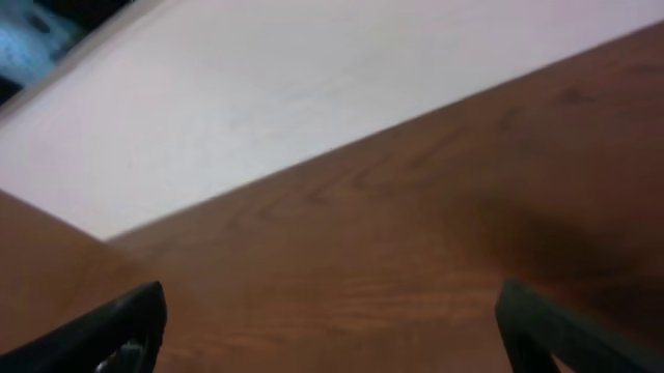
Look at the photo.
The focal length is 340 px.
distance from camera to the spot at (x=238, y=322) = 53 centimeters
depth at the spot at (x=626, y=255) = 33 centimeters
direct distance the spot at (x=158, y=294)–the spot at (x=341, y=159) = 57 centimeters
